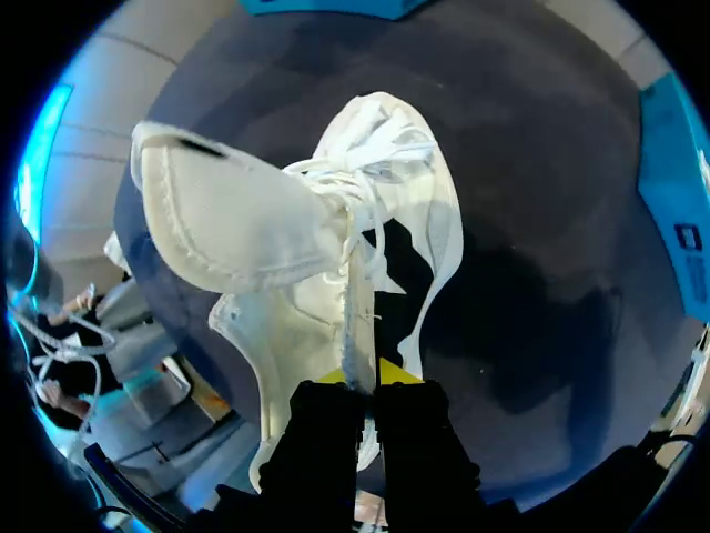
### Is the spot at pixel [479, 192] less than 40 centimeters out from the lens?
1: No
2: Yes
2

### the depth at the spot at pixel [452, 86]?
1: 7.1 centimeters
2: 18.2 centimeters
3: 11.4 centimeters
2

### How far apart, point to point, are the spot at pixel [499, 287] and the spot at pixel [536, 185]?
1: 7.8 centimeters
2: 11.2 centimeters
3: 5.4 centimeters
2

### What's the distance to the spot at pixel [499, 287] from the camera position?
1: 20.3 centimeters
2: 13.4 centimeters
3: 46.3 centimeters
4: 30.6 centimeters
1

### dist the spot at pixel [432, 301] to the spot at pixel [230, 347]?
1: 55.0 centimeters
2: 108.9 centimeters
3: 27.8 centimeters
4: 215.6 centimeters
3

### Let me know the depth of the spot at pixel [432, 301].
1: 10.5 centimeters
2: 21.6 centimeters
2

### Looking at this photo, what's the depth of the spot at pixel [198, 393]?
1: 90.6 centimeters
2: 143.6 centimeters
2

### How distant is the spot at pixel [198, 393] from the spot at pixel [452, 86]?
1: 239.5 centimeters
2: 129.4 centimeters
1

